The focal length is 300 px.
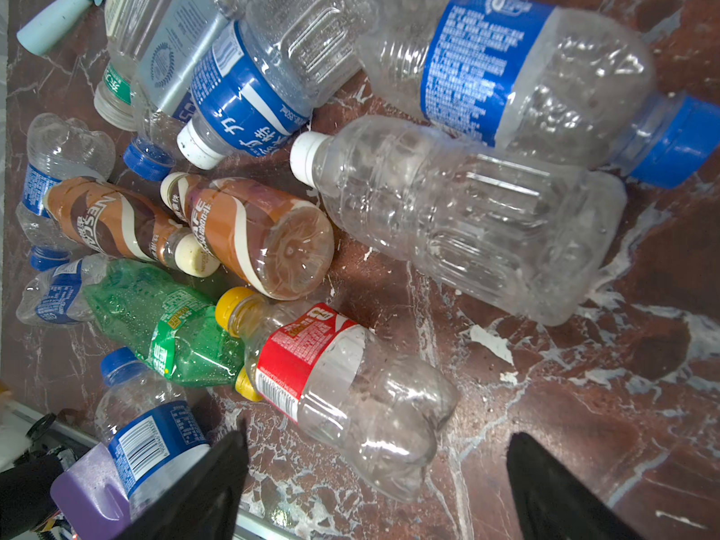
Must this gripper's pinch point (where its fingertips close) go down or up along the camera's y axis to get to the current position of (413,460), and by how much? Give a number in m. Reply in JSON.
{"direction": "down", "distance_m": 0.028}

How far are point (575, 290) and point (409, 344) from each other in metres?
0.106

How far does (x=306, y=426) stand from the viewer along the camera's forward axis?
156 millimetres

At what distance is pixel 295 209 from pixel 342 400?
0.319 feet

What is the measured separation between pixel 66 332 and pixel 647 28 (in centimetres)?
59.8

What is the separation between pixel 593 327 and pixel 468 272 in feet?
0.262

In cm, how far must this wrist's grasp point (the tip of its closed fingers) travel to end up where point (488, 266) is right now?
7.4

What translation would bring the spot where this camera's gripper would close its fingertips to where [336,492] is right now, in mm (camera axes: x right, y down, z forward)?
(-19, 95, 120)

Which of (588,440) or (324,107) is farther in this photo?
(324,107)

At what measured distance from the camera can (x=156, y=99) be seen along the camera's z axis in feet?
0.737

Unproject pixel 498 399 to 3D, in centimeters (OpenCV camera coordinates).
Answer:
(7.8, 6.8, 16.6)

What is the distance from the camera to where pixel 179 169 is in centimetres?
29.9

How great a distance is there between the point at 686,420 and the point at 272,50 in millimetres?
269

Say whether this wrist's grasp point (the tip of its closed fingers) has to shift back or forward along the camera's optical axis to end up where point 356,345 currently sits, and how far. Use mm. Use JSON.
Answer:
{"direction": "forward", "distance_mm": 66}

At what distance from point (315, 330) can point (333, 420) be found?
0.044 meters

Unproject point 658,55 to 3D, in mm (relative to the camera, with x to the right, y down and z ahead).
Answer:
(141, -95, 137)

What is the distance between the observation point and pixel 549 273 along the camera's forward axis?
0.104m

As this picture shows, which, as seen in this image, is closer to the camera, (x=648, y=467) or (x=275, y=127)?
(x=648, y=467)

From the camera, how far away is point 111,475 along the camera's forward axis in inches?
11.80

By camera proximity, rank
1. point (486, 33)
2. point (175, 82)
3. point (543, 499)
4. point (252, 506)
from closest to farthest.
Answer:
point (543, 499) < point (486, 33) < point (175, 82) < point (252, 506)

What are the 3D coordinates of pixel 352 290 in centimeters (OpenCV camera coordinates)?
(-0.5, 1.4, 21.1)

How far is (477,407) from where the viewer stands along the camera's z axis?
171 millimetres

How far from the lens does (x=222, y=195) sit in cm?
18.9

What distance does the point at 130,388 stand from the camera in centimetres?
26.3

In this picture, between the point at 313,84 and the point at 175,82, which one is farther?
the point at 175,82

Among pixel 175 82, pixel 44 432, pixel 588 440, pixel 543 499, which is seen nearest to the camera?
pixel 543 499

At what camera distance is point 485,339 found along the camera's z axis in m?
0.170
